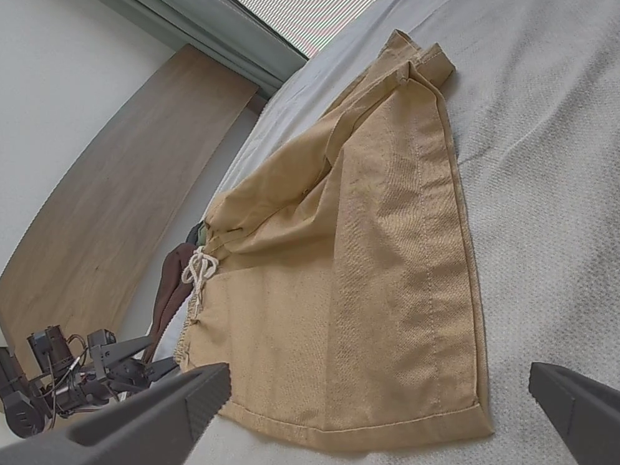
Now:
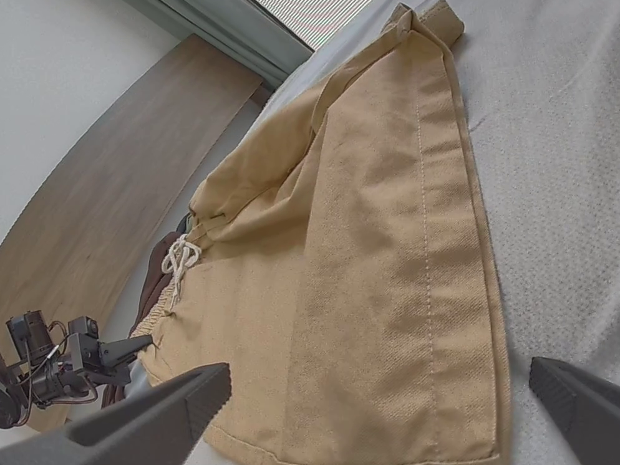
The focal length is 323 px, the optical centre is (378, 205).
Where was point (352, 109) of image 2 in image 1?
[363, 149]
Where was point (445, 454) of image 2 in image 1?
[445, 407]
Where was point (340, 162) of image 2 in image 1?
[357, 196]
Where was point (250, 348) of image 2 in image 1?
[284, 346]
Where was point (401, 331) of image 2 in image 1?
[412, 325]
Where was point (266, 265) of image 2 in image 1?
[289, 275]
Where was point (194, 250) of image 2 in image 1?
[212, 262]
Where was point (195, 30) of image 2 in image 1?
[189, 41]
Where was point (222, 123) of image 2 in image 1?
[220, 132]
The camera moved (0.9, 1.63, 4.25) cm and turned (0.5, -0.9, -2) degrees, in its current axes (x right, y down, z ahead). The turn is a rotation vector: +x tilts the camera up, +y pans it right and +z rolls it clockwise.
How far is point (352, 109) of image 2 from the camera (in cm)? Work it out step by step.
Match in image 1: (363, 149)
Lens distortion: small
Corrected for the turn = (363, 149) rotated by (-0.5, 0.9, 2) degrees = (370, 152)
Shift in y = 152 - 109 = 43 px
Pixels from centre = 152 - 205 = -53 px
Depth = (focal length × move down - pixels from centre × move ahead) / shift = (323 × 1.63 - (-53) × 4.25) / 43 = (526.49 - (-225.25)) / 43 = 751.74 / 43 = 17.5 cm
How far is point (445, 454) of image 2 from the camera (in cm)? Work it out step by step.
Match in image 1: (445, 407)
Lens distortion: too large to triangulate
Depth ≈ 7.5 cm
